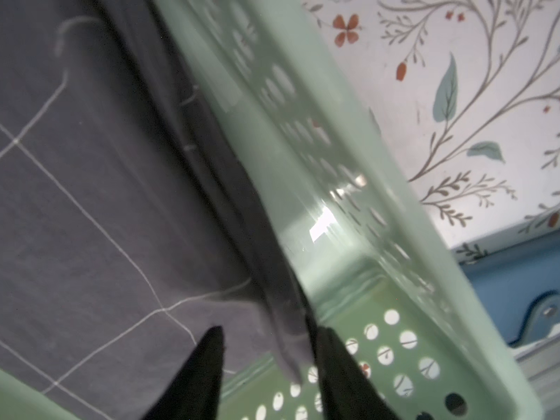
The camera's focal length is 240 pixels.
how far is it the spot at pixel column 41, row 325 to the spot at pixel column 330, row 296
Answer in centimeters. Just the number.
16.7
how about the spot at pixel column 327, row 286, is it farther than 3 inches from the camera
yes
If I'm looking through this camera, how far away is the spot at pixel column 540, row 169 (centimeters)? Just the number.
15.7
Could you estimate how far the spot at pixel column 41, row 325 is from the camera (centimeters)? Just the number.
12.1
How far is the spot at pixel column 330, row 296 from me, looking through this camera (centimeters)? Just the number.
16.7
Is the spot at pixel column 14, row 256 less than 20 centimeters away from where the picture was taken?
yes
